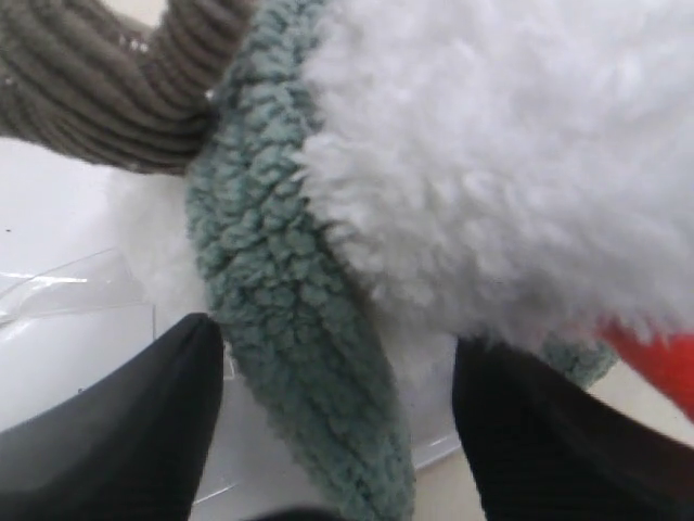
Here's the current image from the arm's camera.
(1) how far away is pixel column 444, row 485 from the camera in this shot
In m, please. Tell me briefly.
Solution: Along the camera's viewing axis, pixel column 444, row 485 is 0.208m out.
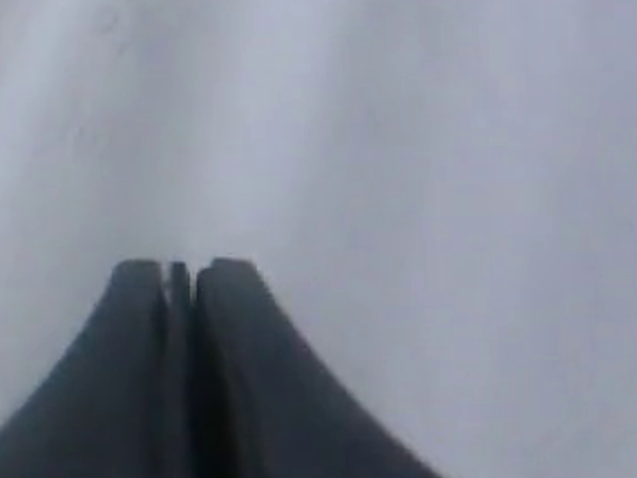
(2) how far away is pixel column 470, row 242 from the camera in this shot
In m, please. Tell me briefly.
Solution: Along the camera's viewing axis, pixel column 470, row 242 is 0.778m out.
